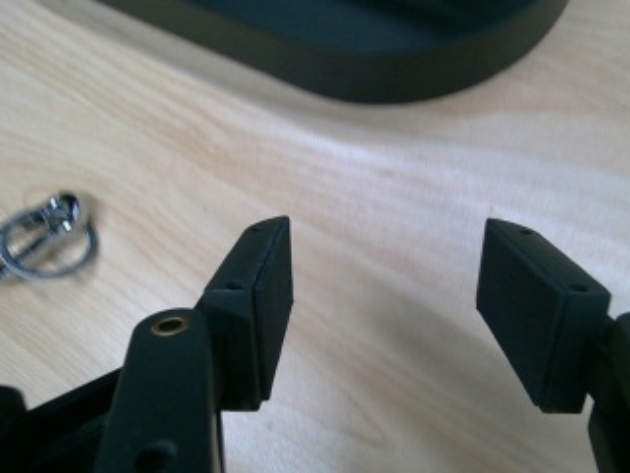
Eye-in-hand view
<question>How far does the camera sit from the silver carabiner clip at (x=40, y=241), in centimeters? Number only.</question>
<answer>16.9</answer>
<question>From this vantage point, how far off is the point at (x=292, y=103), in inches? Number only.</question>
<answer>6.8</answer>
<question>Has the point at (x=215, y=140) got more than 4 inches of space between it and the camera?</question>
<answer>yes</answer>
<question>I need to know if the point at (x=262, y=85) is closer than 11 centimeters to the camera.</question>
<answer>no</answer>
